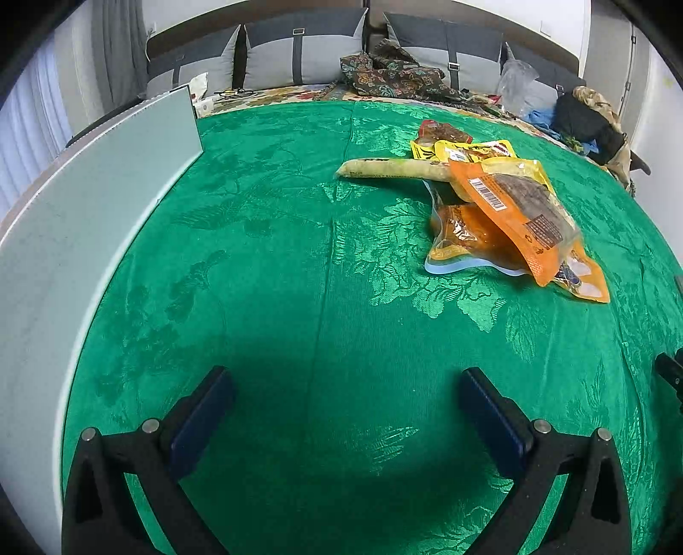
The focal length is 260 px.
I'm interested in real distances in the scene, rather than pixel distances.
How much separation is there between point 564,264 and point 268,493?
235 millimetres

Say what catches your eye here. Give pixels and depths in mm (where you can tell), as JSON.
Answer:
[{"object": "snack packets", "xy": [504, 214], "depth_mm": 148}, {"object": "long stick-shaped pack", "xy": [393, 169], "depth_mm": 189}, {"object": "tablecloth", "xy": [265, 265], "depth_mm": 156}, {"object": "flat panel", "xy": [86, 214]}]

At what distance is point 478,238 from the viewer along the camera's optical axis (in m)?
0.145

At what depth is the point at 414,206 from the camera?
0.191 m

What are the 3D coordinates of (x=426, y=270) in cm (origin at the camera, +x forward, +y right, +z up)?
(15.2, 4.9, 1.3)

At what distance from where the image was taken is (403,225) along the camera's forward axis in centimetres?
17.7

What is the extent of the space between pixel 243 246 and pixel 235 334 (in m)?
0.066

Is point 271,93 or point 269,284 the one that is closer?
point 269,284

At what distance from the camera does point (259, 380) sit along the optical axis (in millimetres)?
114

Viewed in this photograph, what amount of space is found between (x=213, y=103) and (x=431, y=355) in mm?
1112

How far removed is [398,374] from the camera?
11.6 centimetres

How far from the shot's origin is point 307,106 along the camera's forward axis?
38.5 cm

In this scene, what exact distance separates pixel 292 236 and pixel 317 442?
126 millimetres

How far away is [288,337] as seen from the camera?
0.418ft

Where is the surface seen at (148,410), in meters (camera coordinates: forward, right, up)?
(0.098, -0.102, -0.062)

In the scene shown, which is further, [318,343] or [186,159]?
[186,159]

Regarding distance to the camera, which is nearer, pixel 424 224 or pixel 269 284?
pixel 269 284

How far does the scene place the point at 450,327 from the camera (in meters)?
0.130
